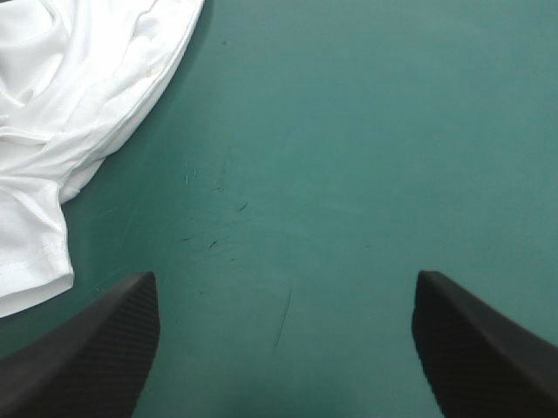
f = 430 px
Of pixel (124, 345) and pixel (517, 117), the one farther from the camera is pixel (517, 117).
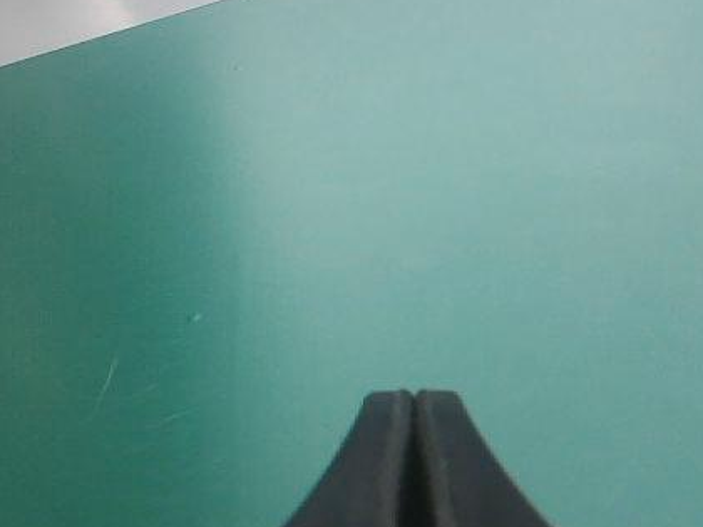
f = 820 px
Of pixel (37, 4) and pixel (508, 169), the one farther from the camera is pixel (37, 4).
